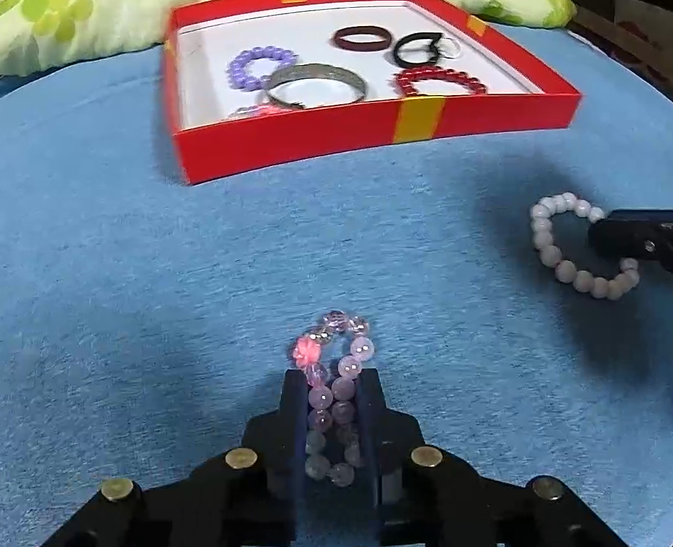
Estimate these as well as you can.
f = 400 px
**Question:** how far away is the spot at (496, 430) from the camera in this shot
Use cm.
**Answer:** 12.0

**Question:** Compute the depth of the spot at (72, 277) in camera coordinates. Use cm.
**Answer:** 14.7

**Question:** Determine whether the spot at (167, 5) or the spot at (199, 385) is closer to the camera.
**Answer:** spot at (199, 385)

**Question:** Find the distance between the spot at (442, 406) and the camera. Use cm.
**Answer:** 12.5

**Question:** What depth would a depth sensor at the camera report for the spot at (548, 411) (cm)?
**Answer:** 12.4

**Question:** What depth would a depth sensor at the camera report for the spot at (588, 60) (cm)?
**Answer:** 39.4

